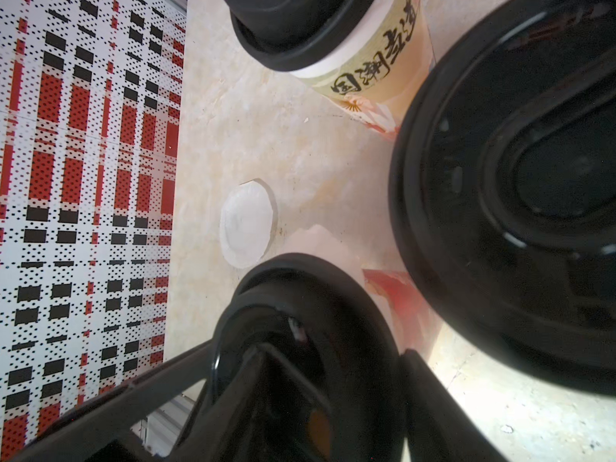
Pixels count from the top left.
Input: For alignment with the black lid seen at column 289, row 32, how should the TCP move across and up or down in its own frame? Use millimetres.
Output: Left by 19mm, then up by 107mm
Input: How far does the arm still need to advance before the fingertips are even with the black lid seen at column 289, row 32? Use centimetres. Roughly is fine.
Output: Roughly 7cm
